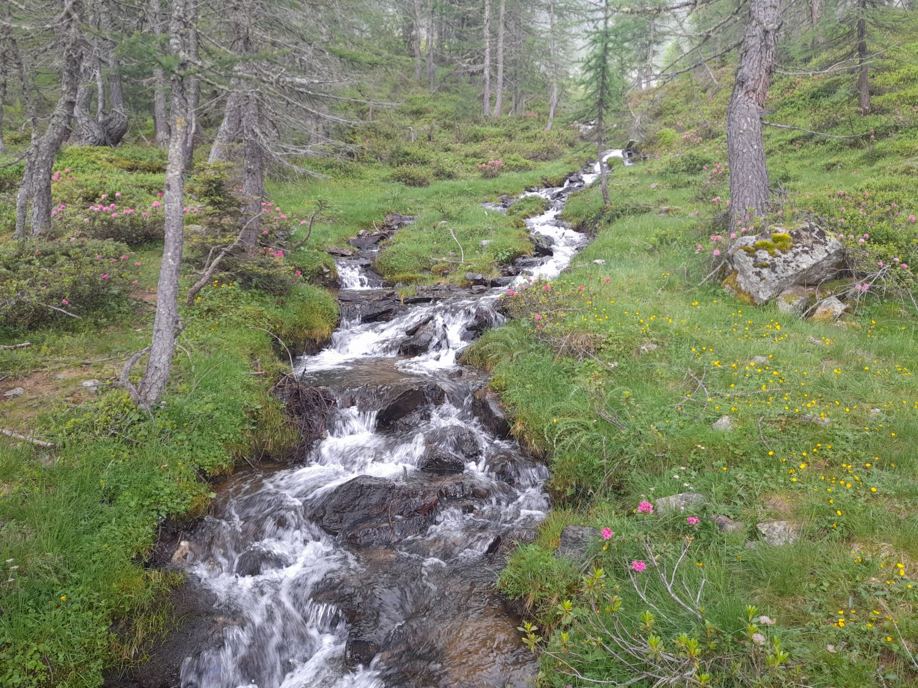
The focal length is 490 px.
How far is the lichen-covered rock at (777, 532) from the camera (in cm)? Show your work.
Endpoints: (761, 535), (795, 530)
Real size: about 29.2 cm
Size in the image = sqrt((795 - 761)^2 + (535 - 530)^2) = 34 px
Distance from the camera = focal length * real size / size in the image = 490 * 29.2 / 34 = 420.8 cm
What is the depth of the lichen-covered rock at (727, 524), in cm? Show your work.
Endpoints: (712, 516), (740, 530)
Real size: about 27.7 cm
Size in the image = sqrt((740 - 712)^2 + (530 - 516)^2) = 31 px
Distance from the camera = focal length * real size / size in the image = 490 * 27.7 / 31 = 437.8 cm
